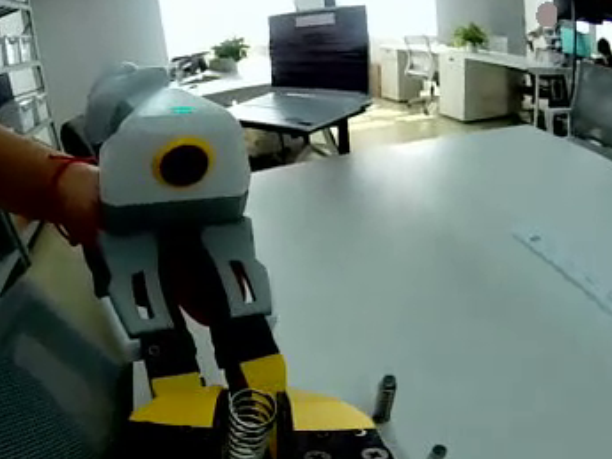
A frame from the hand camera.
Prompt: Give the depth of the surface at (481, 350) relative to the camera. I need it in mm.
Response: 364 mm

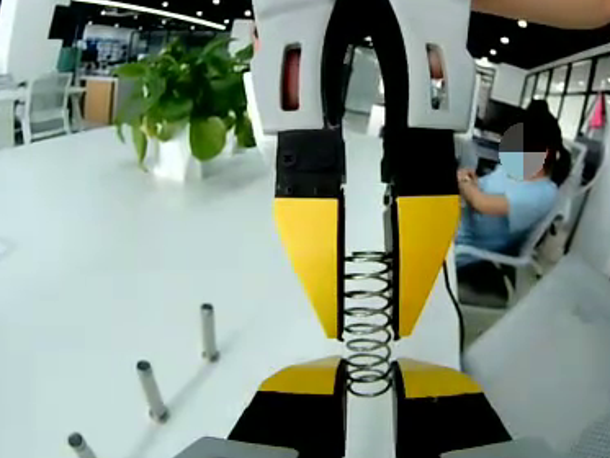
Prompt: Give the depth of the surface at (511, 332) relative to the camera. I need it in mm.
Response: 281 mm

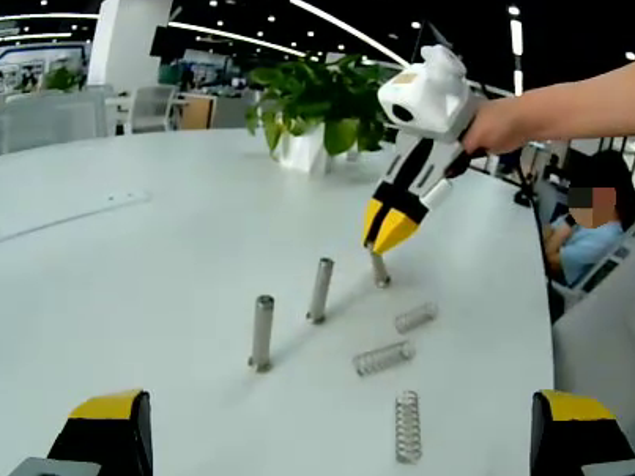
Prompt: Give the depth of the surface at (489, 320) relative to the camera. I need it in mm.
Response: 331 mm

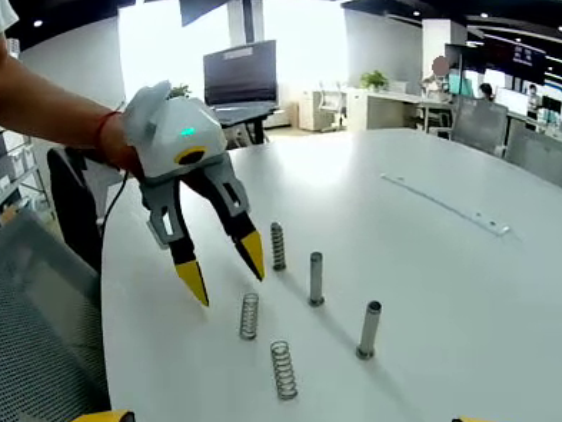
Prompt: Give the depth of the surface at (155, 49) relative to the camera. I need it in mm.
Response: 3407 mm

